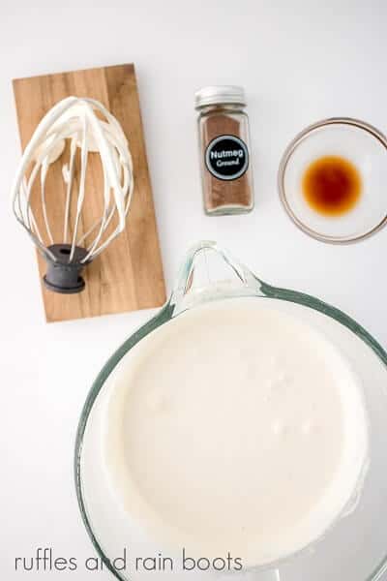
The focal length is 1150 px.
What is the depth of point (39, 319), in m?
1.009
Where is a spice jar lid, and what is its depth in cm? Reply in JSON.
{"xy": [220, 95], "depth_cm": 94.7}
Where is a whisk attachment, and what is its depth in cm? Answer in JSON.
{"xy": [71, 199], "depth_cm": 99.2}
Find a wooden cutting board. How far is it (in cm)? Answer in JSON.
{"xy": [139, 237], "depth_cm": 99.3}
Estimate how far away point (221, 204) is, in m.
0.985
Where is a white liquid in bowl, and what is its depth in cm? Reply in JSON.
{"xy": [235, 432], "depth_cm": 84.8}
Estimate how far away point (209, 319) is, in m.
0.852
